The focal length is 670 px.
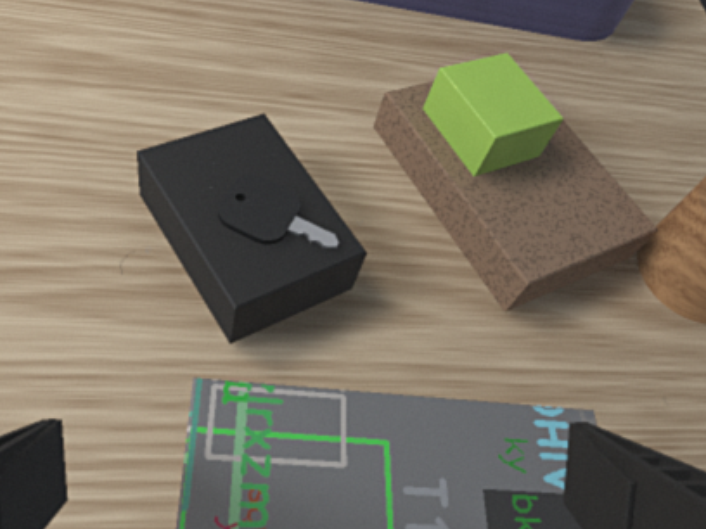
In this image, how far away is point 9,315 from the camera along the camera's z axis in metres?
0.24

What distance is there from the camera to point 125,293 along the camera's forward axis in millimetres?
260

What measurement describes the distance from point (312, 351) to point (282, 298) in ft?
0.09

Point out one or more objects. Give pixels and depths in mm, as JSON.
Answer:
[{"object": "key", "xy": [267, 213], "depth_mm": 258}, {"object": "block", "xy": [490, 113], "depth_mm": 293}]

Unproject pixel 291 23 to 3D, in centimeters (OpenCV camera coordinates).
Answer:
(-3.4, -13.2, 37.6)

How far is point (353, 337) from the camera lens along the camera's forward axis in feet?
0.89

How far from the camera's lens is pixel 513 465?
16.7 centimetres

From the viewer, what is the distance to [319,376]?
0.848 feet

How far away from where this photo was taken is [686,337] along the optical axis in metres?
0.31

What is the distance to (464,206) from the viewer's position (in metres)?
0.30

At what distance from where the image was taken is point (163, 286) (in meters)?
0.27

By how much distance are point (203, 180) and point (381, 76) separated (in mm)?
144

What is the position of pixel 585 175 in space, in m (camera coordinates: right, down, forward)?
(0.109, -0.042, 0.322)
